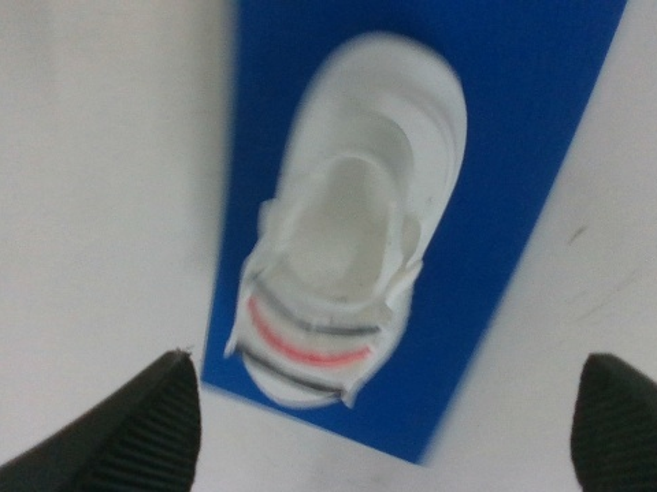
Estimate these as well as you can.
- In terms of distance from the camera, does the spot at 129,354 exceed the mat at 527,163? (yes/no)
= Yes.
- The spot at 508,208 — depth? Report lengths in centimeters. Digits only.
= 17.8
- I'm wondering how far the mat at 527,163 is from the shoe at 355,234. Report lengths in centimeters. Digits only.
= 5.3
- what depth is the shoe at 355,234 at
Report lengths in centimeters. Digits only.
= 18.6
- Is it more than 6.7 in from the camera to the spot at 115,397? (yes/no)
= No.
